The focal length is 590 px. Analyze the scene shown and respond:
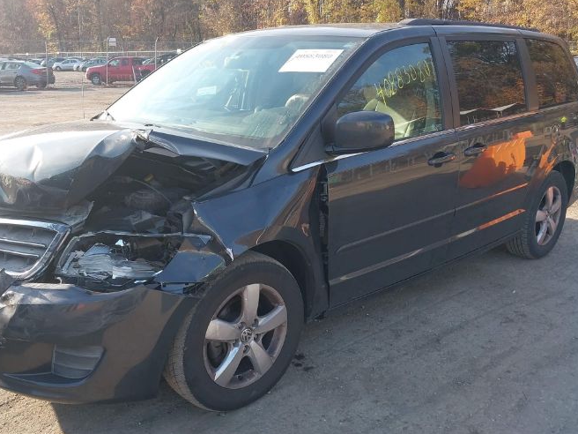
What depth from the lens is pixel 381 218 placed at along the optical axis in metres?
3.59

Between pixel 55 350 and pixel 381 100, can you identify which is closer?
pixel 55 350

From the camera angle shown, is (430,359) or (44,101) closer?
(430,359)

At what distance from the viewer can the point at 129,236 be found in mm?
2729

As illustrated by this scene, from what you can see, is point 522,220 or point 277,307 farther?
point 522,220

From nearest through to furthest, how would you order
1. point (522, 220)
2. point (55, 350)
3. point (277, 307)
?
point (55, 350) → point (277, 307) → point (522, 220)

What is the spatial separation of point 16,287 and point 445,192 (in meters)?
2.71

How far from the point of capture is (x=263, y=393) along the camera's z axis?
3.16 metres

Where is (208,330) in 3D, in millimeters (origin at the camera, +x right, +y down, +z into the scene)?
(-382, 536, 2808)

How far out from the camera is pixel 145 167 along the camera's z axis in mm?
3097

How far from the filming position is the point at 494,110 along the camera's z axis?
444 cm

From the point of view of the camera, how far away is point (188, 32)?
2181 inches

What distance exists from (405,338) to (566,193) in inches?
105

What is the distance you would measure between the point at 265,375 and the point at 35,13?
74.9m

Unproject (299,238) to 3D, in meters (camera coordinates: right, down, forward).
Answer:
(0.05, 0.11, 3.15)

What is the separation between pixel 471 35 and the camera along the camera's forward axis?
4376 mm

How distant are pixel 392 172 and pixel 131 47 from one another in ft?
183

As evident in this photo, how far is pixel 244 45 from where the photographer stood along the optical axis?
4113 mm

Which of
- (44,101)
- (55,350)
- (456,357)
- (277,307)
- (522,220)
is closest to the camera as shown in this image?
(55,350)

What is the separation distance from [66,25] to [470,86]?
6725 cm

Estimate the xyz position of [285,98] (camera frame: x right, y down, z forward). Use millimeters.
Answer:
(-19, -688, 3448)

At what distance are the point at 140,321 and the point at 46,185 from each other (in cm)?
76

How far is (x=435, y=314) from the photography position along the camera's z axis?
4326mm
